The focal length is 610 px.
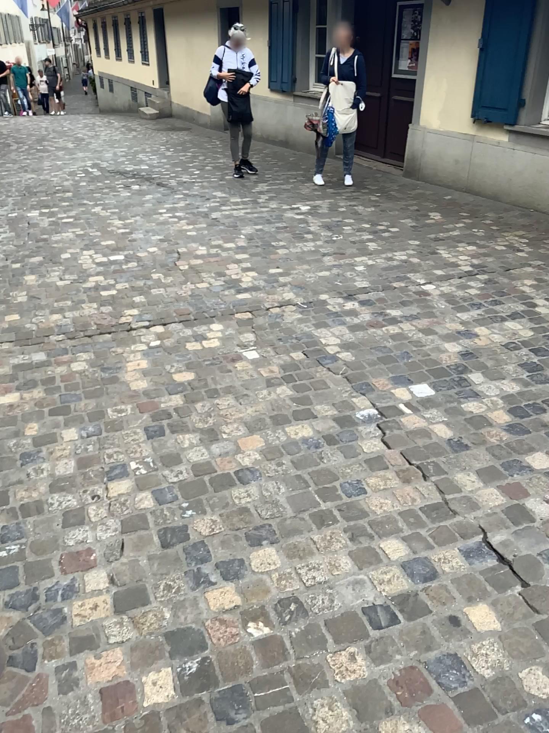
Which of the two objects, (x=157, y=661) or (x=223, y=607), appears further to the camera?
(x=223, y=607)

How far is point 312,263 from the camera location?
4367 mm

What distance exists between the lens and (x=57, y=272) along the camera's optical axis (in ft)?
14.0

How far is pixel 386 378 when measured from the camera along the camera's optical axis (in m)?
2.88

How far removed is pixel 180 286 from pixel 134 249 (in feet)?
3.12

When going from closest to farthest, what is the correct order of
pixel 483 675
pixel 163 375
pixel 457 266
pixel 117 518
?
pixel 483 675, pixel 117 518, pixel 163 375, pixel 457 266

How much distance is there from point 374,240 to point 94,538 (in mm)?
3596

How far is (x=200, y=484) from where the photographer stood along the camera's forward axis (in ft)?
7.23

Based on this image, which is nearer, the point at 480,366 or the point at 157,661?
the point at 157,661

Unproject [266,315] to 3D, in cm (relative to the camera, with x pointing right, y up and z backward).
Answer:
(-4, 25, -352)

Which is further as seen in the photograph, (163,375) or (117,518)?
(163,375)

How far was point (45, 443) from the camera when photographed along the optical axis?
242 centimetres

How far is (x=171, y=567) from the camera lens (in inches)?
73.1

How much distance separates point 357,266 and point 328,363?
1517 mm

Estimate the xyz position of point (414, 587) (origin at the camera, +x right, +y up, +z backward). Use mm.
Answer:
(416, -672, -1795)

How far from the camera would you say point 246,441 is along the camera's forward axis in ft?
8.00

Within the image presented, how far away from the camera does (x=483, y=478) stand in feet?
7.38

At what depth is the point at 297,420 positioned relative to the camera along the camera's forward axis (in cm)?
257

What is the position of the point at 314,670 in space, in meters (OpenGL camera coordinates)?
(0.11, -0.79, -1.55)

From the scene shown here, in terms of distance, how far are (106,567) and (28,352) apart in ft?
5.34

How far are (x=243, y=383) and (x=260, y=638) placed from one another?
1.35m

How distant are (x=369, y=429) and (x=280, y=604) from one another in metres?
0.96

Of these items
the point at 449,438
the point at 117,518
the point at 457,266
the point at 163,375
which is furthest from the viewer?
the point at 457,266
